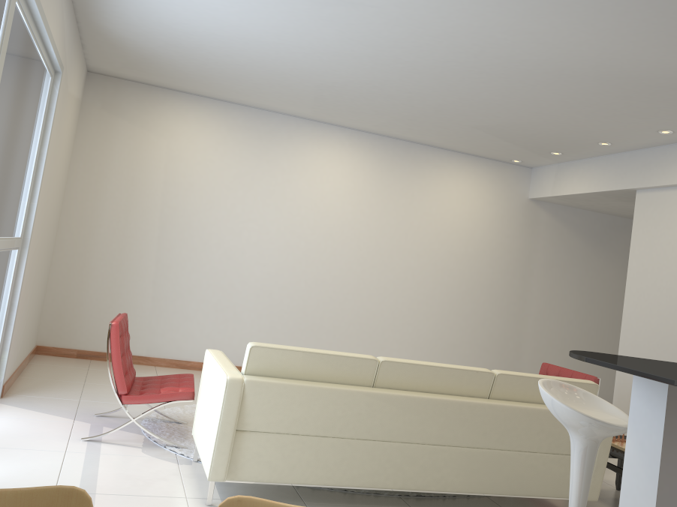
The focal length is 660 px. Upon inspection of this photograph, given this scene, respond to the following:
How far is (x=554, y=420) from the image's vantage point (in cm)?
428

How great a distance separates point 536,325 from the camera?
30.3 feet

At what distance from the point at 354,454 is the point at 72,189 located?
195 inches

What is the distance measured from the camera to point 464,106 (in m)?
6.55

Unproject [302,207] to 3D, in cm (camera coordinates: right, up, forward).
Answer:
(-44, 57, 817)

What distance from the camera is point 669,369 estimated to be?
258 centimetres

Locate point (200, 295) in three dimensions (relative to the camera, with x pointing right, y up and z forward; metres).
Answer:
(-1.61, -0.49, 7.82)

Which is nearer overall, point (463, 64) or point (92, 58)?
point (463, 64)

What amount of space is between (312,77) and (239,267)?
2.64m

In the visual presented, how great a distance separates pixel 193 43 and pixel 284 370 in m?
3.38

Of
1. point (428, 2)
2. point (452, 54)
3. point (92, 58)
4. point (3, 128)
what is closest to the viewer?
point (3, 128)

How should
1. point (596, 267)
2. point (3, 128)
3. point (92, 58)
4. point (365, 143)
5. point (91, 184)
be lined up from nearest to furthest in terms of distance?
point (3, 128)
point (92, 58)
point (91, 184)
point (365, 143)
point (596, 267)

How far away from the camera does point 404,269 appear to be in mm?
8603

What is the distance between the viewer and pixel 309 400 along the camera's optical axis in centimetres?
379

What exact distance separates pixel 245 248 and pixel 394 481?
4.39 m

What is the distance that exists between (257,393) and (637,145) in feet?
17.6

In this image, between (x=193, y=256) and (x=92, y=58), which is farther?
(x=193, y=256)

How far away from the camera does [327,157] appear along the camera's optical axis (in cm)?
826

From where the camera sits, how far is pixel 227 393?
3.64 meters

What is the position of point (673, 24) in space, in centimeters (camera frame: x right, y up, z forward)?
(206, 141, 403)

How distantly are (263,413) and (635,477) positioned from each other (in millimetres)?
1877

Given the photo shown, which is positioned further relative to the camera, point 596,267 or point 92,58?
point 596,267

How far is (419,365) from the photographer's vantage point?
159 inches
